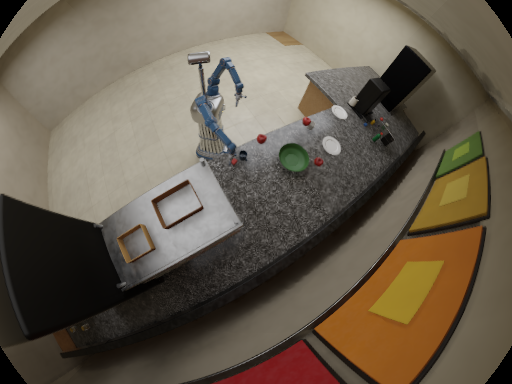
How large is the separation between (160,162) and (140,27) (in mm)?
3670

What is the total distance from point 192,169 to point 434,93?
15.928 feet

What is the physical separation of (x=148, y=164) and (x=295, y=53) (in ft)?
16.525

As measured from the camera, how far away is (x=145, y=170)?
2719 mm

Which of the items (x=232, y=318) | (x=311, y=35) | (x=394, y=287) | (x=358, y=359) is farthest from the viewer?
(x=311, y=35)

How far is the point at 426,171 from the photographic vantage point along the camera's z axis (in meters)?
1.683

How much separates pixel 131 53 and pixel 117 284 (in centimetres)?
522.8

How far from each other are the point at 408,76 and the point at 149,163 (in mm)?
4856

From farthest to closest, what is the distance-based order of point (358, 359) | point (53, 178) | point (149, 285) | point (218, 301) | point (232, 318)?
point (53, 178) → point (232, 318) → point (218, 301) → point (149, 285) → point (358, 359)

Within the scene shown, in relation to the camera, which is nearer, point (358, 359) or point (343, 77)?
point (358, 359)

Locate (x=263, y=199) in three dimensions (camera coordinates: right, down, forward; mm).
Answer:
(78, 78, 1859)

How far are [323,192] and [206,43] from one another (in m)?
5.370

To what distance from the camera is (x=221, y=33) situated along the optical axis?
12.686 feet

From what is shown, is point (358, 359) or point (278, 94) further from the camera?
point (278, 94)

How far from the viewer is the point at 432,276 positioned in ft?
1.517

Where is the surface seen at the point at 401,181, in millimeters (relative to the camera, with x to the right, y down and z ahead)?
(2369, -171, 2260)

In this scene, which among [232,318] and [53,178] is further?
[53,178]

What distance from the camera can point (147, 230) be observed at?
998mm

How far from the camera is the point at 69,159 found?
8.261 ft

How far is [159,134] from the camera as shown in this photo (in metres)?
2.938

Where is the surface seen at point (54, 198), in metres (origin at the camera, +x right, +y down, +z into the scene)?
(-4.587, 0.148, 2.223)

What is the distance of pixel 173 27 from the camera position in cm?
292.1

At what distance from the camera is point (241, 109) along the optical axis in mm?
3294
